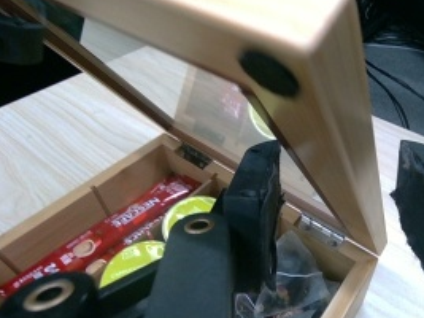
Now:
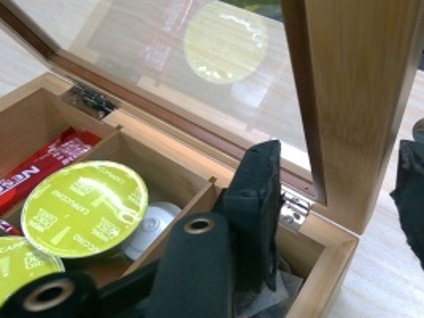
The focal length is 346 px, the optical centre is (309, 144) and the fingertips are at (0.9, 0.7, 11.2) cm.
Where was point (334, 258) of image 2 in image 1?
[360, 270]
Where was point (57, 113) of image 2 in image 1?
[166, 163]
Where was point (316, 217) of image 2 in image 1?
[349, 242]
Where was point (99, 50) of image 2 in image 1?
[194, 117]
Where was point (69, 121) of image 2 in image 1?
[172, 168]
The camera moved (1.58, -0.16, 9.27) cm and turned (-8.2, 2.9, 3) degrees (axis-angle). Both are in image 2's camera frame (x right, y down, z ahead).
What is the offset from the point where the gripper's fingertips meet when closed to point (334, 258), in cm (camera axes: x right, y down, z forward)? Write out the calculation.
In image 1: (360, 270)
Lens distortion: small
With the camera's turn undone = (360, 270) rotated by (8.2, -2.9, -3) degrees = (346, 214)
Disparity in y = 214 - 258 = -44 px
Pixels from centre = 214 - 144 = 70 px
Depth = (focal length × move down - pixels from centre × move ahead) / disparity = (346 × (-0.16) - 70 × 9.27) / (-44) = (-55.36 - 648.9) / (-44) = -704.26 / (-44) = 16.0 cm
Right of the camera = (x - centre x) × depth / focal length = (334 - 309) × 16.0 / 346 = 1.2 cm
Down from the camera = (y - centre y) × depth / focal length = (258 - 144) × 16.0 / 346 = 5.3 cm
Offset = (right, down, depth) - fingertips = (1.2, 5.3, 16.0) - (0.9, 0.7, 11.2) = (0.3, 4.6, 4.8) cm
Between the fingers? no
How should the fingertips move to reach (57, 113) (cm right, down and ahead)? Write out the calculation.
In image 1: (166, 163)
Lens distortion: small
With the camera's turn undone = (166, 163) rotated by (8.2, -2.9, -3) degrees = (145, 121)
Disparity in x = 145 - 57 = 88 px
Pixels from centre = 145 - 309 = -164 px
Depth = (focal length × move right - pixels from centre × move ahead) / disparity = (346 × 1.58 - (-164) × 9.27) / 88 = (546.68 - (-1520.28)) / 88 = 2066.96 / 88 = 23.5 cm
Right of the camera = (x - centre x) × depth / focal length = (57 - 309) × 23.5 / 346 = -17.1 cm
Down from the camera = (y - centre y) × depth / focal length = (113 - 144) × 23.5 / 346 = -2.1 cm
Offset = (right, down, depth) - fingertips = (-17.1, -2.1, 23.5) - (0.9, 0.7, 11.2) = (-18.0, -2.8, 12.3) cm
Between the fingers? no
